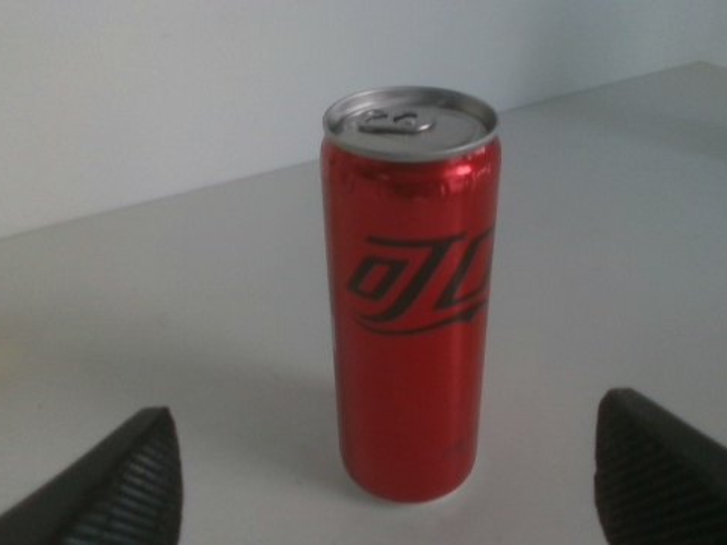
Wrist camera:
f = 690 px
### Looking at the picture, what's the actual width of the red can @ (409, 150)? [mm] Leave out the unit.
52

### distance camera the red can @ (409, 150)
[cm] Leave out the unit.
18.2

